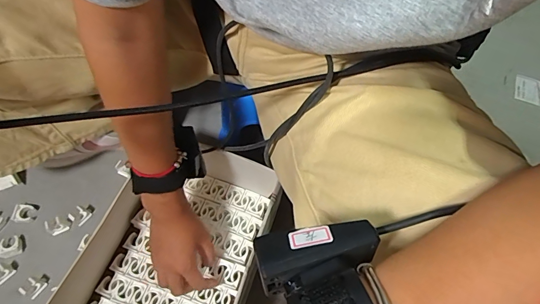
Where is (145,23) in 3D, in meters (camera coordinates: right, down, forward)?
(-0.100, -0.105, 0.301)

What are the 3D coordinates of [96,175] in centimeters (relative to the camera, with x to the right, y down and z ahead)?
(-29.4, 4.1, 63.1)

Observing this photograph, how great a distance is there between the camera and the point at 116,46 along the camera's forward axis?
303 millimetres

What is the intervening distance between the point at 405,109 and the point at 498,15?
0.357ft

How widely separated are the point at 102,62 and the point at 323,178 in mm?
210

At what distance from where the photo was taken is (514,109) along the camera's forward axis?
2.462 ft

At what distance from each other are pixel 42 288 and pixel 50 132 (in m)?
0.234

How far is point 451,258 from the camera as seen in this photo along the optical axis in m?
0.158

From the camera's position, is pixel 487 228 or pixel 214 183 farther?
pixel 214 183

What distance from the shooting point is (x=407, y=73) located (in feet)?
1.015

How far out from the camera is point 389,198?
10.10 inches

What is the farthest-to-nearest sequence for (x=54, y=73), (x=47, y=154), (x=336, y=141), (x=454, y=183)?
(x=47, y=154) → (x=54, y=73) → (x=336, y=141) → (x=454, y=183)

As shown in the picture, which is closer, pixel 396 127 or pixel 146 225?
pixel 396 127

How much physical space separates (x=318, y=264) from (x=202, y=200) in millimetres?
407

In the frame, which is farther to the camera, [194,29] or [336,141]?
[194,29]

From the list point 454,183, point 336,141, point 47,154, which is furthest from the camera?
point 47,154

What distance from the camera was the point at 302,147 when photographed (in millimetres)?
342

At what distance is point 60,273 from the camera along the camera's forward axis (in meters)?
0.564

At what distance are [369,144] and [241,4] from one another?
146 millimetres

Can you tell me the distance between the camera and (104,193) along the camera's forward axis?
0.624m

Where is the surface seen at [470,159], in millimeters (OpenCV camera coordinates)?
(136, 5, 242)

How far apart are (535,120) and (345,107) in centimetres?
64.1

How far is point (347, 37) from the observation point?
24.0 centimetres
